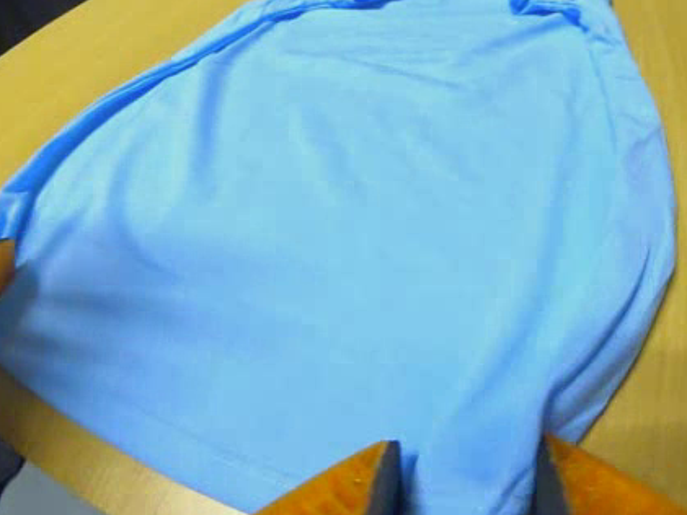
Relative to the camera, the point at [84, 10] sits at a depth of 594 mm.
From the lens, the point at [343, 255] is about 205 mm away.
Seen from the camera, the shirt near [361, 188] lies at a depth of 228 mm.
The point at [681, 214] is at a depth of 177 mm.
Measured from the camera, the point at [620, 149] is 204 mm away.
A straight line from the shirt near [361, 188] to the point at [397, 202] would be 20 mm long.
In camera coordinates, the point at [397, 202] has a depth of 217 mm.
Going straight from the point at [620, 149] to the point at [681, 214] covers 47 mm.
